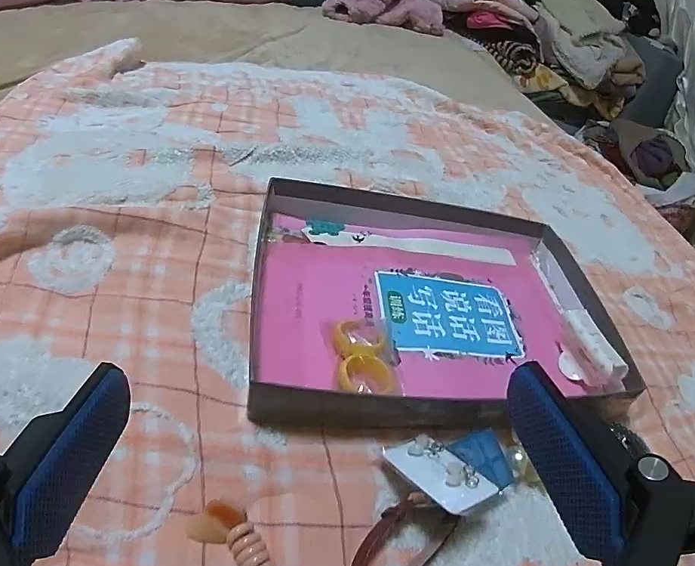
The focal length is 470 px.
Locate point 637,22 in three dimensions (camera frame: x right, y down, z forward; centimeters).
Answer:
(138.4, -115.9, 160.1)

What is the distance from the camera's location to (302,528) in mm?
229

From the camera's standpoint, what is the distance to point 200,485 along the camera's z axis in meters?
0.230

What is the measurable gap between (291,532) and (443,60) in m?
1.197

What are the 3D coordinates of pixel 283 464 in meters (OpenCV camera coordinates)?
(-0.036, 0.106, 0.254)

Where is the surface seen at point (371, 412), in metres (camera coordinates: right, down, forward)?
(0.015, 0.077, 0.269)

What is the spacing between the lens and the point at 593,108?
5.391 feet

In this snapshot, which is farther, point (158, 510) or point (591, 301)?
point (591, 301)

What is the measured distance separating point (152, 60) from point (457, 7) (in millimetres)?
1323

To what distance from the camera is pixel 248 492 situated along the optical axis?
0.774 ft

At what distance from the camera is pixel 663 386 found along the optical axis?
1.211 feet

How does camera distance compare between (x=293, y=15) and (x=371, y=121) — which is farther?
(x=293, y=15)

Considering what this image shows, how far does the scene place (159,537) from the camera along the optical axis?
7.98 inches

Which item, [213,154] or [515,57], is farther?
[515,57]

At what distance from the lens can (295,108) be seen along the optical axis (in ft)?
2.104

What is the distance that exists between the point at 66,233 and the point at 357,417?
26.8cm

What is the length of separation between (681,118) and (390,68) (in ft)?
4.928

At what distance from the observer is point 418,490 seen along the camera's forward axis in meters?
0.234

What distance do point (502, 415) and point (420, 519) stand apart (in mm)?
89

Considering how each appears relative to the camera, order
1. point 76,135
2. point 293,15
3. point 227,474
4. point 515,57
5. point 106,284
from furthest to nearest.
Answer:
point 515,57 > point 293,15 > point 76,135 > point 106,284 > point 227,474

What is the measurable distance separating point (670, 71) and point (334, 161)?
188.6 centimetres

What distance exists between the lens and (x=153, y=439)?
9.38 inches

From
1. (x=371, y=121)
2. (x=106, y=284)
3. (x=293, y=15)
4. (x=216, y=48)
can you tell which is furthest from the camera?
(x=293, y=15)
